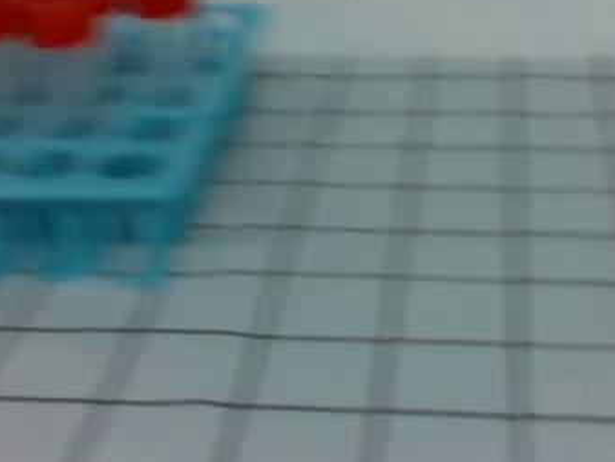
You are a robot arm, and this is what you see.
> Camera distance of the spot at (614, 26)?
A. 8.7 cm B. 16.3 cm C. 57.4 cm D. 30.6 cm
C
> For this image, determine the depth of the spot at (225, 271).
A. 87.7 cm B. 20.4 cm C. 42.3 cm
C
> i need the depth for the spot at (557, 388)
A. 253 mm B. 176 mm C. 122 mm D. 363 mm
D
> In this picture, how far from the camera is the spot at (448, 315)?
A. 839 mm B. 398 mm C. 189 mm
B
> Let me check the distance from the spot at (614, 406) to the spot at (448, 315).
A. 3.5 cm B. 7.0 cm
B
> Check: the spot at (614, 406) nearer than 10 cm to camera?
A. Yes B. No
B
